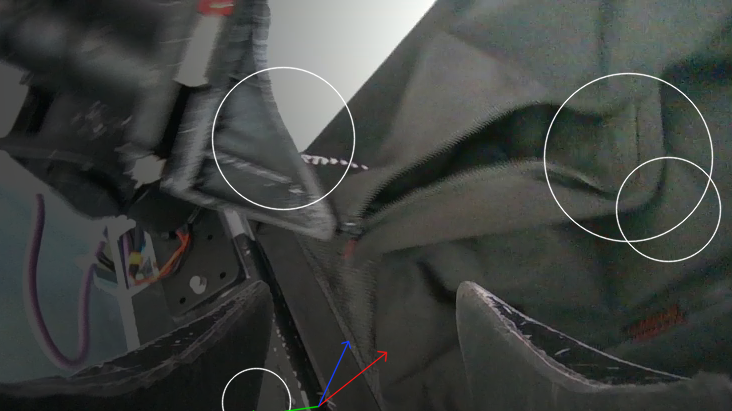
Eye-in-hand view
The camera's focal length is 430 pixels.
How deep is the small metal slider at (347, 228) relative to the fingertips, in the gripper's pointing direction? 7.5 centimeters.
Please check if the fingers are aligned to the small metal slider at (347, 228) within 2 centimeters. No.
